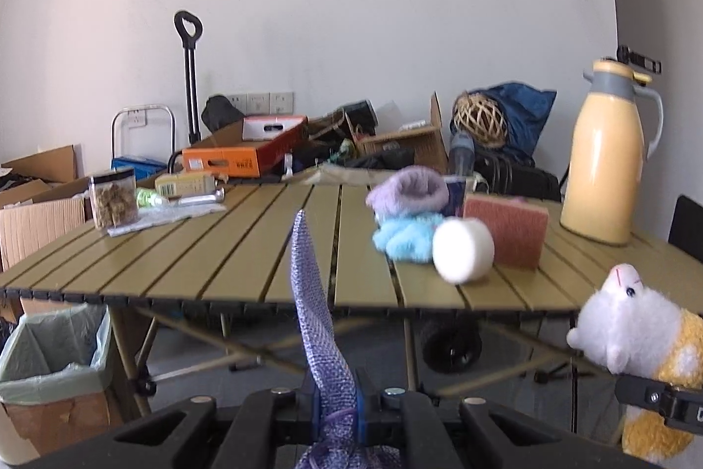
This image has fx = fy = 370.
the blue plush distance from lens (metres): 0.381
lens-to-white round block distance (metres): 0.326
the jar-the slatted folding table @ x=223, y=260 closer to camera: slatted folding table
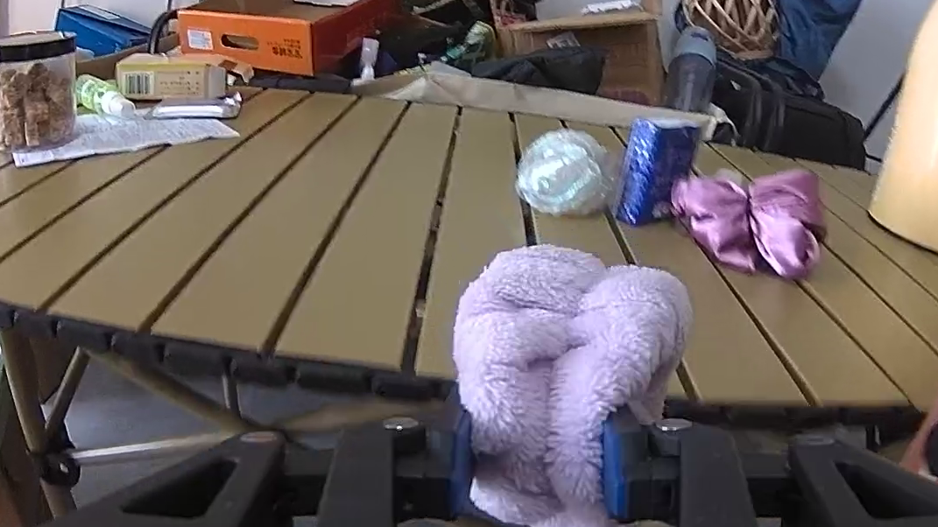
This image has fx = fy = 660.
the purple satin bow distance from lens (metres): 0.416
lens-to-fluffy lilac cloth distance (metres): 0.130
